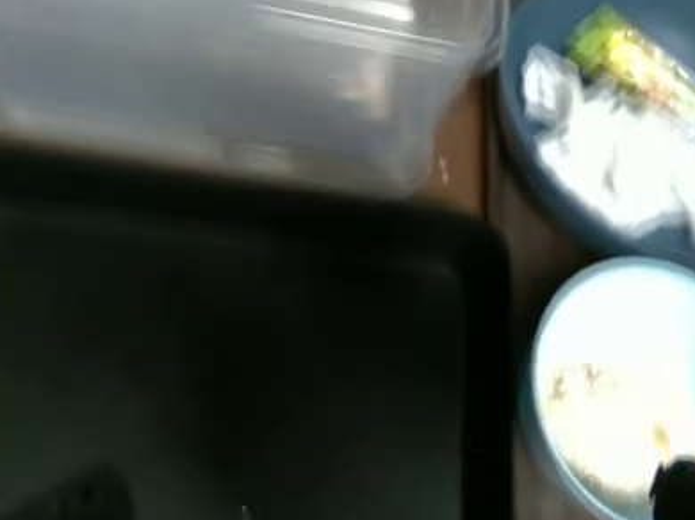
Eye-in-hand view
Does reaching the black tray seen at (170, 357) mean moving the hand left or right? left
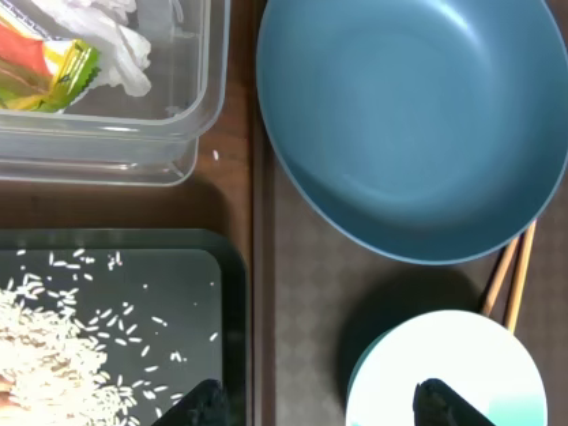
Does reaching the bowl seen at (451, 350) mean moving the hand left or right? right
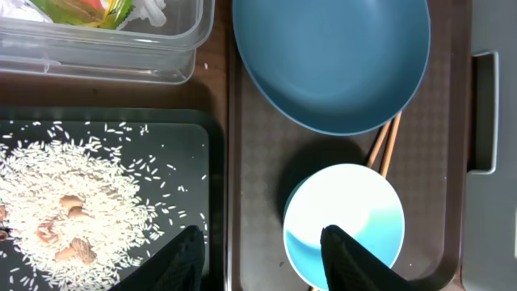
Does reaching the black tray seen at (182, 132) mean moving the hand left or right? left
